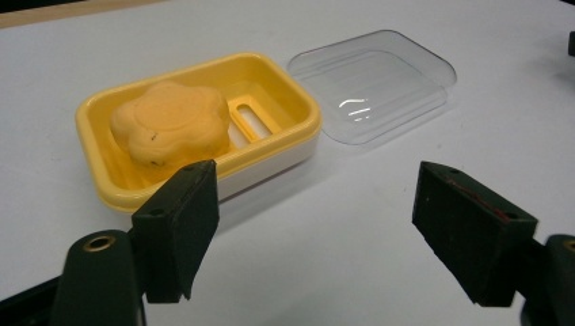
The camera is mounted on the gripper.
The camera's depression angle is 50 deg.
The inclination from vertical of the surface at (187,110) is 89 deg.
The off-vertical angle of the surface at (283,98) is 15 deg.
